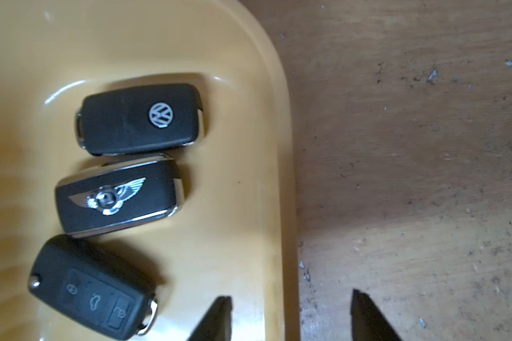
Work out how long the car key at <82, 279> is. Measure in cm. Maybe 6.8 centimeters.
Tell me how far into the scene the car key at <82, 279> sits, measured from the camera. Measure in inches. I'd say 5.4 inches.
